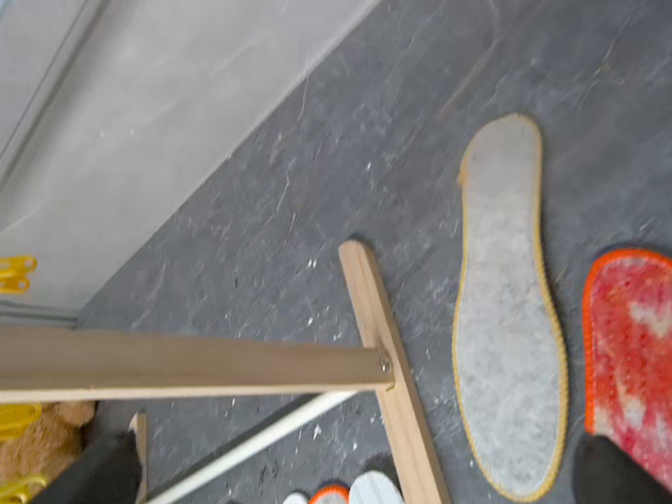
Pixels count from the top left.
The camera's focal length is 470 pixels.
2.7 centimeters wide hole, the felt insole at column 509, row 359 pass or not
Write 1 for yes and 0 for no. 0
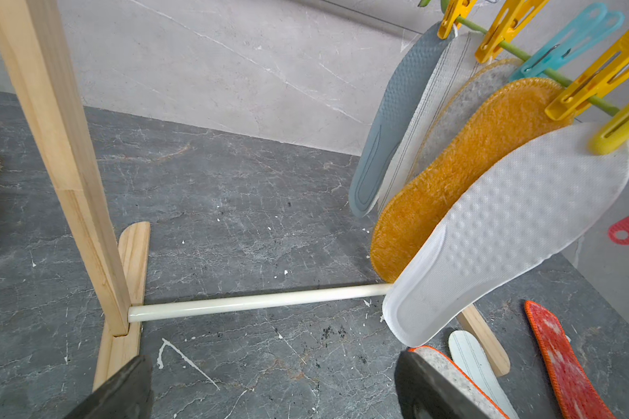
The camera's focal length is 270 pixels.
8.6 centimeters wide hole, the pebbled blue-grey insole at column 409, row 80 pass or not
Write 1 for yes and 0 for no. 1
